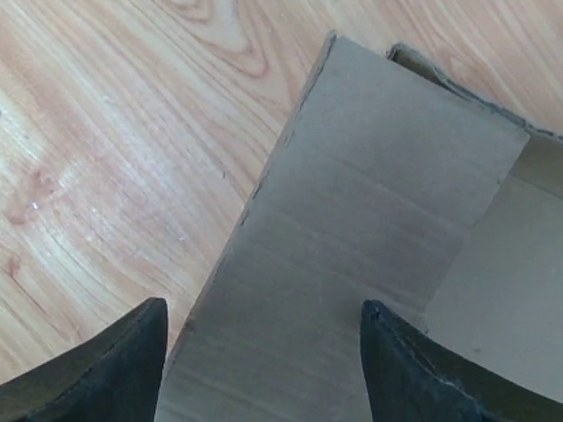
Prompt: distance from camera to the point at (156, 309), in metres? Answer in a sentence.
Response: The point at (156, 309) is at a depth of 0.136 meters.

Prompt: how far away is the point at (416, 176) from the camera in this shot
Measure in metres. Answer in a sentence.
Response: In camera coordinates, the point at (416, 176) has a depth of 0.149 meters.

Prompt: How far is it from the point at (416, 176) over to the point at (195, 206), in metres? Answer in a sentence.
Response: Measured in 3D, the distance from the point at (416, 176) to the point at (195, 206) is 0.093 meters.

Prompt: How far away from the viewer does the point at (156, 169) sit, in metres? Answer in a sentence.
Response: The estimated depth of the point at (156, 169) from the camera is 0.207 meters.

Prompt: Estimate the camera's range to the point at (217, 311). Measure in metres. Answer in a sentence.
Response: In camera coordinates, the point at (217, 311) has a depth of 0.149 meters.

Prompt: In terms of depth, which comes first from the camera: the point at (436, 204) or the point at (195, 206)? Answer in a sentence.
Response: Of the point at (436, 204) and the point at (195, 206), the lower depth value goes to the point at (436, 204).

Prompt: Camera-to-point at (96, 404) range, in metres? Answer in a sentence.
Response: The depth of the point at (96, 404) is 0.090 meters.

